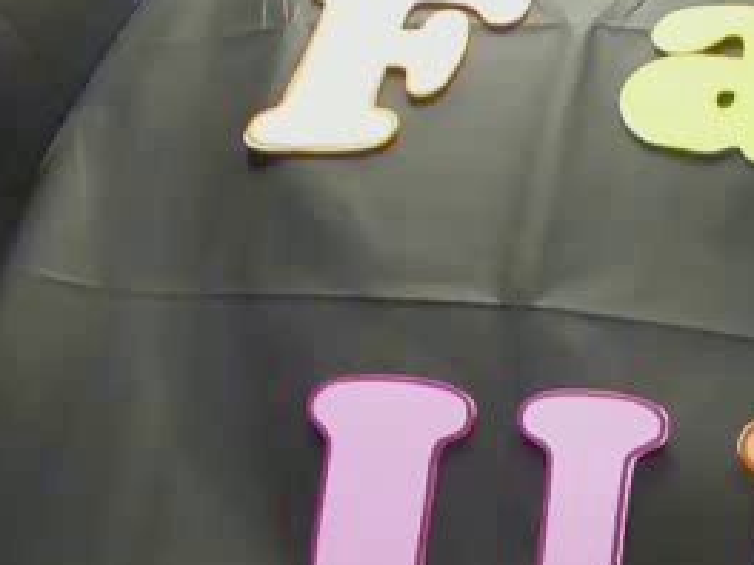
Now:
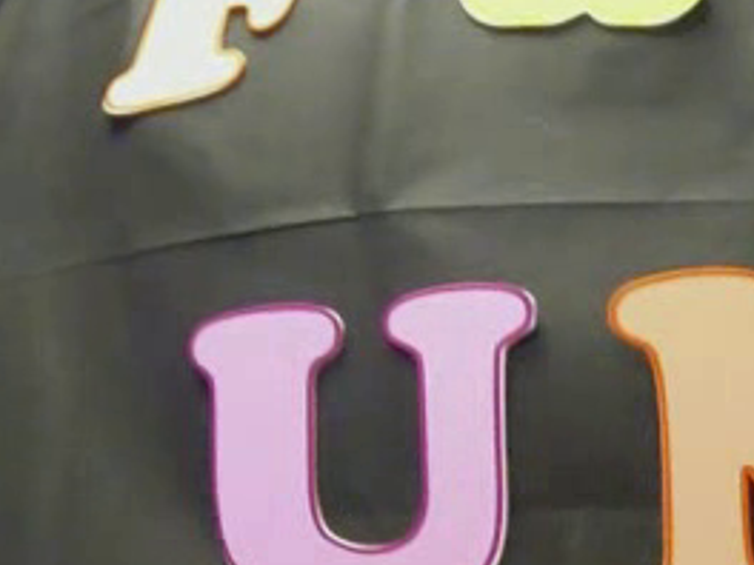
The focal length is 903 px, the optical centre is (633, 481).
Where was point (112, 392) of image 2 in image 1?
[212, 429]
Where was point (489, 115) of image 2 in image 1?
[638, 230]
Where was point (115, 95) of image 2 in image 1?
[258, 130]
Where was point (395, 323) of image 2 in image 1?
[530, 418]
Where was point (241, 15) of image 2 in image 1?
[398, 77]
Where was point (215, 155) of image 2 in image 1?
[360, 214]
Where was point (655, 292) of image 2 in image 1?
out of view
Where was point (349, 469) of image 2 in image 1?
[460, 547]
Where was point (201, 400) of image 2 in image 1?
[314, 457]
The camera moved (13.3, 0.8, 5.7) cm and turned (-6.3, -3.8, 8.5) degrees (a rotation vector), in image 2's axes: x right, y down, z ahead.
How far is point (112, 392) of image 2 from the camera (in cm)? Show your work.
Same point in image 1: (212, 429)
Lens distortion: too large to triangulate
Estimated depth ≈ 71.5 cm
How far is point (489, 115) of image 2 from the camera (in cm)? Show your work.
Same point in image 1: (638, 230)
Lens distortion: too large to triangulate
Estimated depth ≈ 70.0 cm
